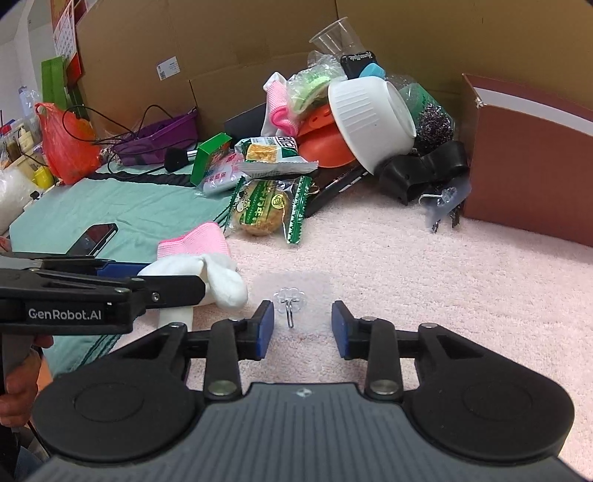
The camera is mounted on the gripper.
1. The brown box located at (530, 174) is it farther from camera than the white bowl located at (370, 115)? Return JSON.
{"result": false}
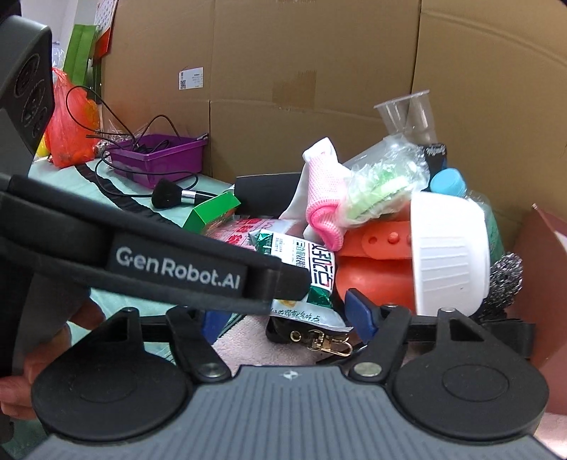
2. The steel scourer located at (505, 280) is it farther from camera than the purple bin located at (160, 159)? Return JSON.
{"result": false}
